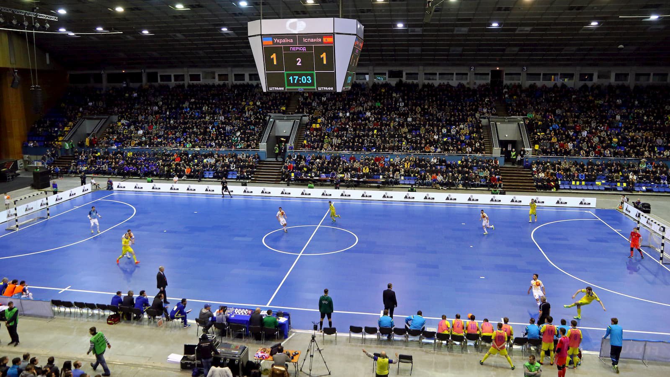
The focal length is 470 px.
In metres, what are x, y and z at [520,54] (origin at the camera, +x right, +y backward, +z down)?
(17.96, -44.97, -12.94)

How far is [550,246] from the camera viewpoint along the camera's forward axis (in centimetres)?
2514

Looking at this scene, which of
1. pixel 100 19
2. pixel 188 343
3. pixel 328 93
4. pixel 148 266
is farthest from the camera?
pixel 328 93

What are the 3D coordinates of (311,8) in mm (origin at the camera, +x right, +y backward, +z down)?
(-1776, -34906, -13530)

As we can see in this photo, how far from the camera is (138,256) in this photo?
23.6m

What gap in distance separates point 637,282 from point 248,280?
17068 millimetres

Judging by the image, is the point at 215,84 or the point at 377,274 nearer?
the point at 377,274

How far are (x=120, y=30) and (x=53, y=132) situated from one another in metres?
16.6

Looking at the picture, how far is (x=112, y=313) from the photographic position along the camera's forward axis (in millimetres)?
17547

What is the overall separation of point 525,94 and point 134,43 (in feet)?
132

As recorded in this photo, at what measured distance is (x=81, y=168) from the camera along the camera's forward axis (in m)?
45.8

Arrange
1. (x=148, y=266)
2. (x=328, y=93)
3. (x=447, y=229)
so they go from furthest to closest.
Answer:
(x=328, y=93), (x=447, y=229), (x=148, y=266)

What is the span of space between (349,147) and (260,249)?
21232 millimetres

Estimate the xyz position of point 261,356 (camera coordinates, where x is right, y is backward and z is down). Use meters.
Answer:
(-2.09, -13.14, 4.75)

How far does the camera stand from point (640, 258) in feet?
77.0

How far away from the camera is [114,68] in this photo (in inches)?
2235

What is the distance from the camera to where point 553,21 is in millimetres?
36000

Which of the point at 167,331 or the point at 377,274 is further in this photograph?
the point at 377,274

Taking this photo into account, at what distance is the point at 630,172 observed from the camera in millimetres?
39406

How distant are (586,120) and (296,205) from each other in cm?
3017

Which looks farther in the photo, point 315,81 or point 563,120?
point 563,120

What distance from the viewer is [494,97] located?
160 feet

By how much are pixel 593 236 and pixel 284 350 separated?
2131 cm
